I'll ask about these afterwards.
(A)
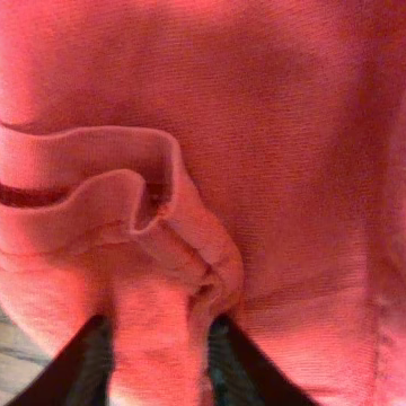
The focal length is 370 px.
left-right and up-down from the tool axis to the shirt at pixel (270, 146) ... 3 cm to the right, then 5 cm up
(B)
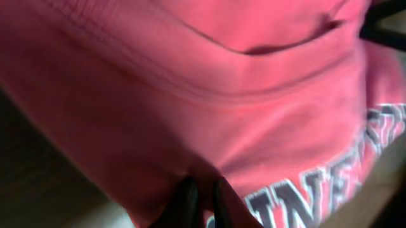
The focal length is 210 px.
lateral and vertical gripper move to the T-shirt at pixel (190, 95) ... 1 cm to the left, then 3 cm up
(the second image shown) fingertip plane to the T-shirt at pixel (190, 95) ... 3 cm
